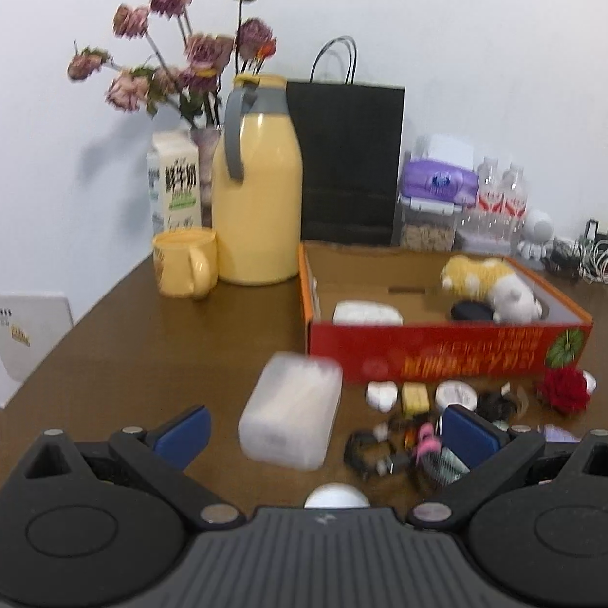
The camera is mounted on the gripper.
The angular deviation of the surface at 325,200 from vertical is 4 degrees.
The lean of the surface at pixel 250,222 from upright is 1 degree.
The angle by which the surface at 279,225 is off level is 87 degrees.
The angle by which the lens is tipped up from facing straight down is 64 degrees.
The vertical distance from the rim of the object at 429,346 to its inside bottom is 7.1 cm.
